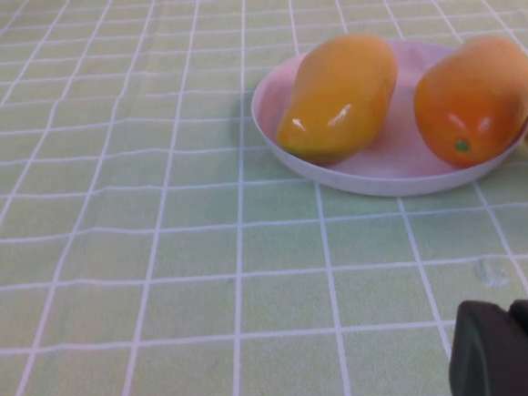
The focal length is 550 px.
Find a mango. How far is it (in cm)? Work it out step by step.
Position in the image: (342, 96)
Edge pixels: (294, 82), (386, 114)
Span in the image = √((386 - 294)² + (114 - 82)²) = 97 px
Physical span ≈ 6.2 cm
Depth = focal length · physical span / span in the image = 550 · 6.2 / 97 = 35.2 cm
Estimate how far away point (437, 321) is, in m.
0.266
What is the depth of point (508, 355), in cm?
8.6
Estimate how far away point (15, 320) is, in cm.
27.9
